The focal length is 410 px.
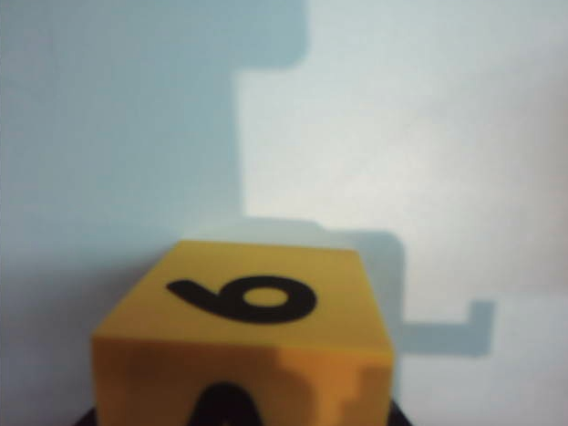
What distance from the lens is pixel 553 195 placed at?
11.0 cm

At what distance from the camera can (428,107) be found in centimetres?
10.5

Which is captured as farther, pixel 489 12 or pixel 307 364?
pixel 489 12

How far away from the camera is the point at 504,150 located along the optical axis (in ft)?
0.351

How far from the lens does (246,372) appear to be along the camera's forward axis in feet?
0.228

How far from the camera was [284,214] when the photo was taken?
114mm

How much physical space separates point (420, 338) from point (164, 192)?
8.5 centimetres

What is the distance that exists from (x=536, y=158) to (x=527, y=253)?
0.087 feet

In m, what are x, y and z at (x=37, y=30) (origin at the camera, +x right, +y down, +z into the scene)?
(-0.062, -0.046, 0.105)

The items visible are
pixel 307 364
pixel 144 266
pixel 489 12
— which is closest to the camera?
pixel 307 364

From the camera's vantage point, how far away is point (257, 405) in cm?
7.1

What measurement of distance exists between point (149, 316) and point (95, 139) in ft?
0.192

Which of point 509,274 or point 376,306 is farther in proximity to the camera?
point 509,274

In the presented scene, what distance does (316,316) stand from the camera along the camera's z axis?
78mm

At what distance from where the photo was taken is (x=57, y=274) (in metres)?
0.122

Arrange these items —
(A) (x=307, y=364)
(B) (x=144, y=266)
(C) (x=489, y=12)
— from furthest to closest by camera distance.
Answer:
(B) (x=144, y=266) > (C) (x=489, y=12) > (A) (x=307, y=364)

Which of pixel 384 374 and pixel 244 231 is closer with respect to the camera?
pixel 384 374

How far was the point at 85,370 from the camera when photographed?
0.129 meters

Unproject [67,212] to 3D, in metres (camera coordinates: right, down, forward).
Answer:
(-0.060, 0.000, 0.117)

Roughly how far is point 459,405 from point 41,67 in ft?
0.500

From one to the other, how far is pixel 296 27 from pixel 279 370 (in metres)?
0.079

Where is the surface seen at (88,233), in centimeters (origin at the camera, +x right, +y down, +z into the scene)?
(-5.5, 0.6, 11.8)

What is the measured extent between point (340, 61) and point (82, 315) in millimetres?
103
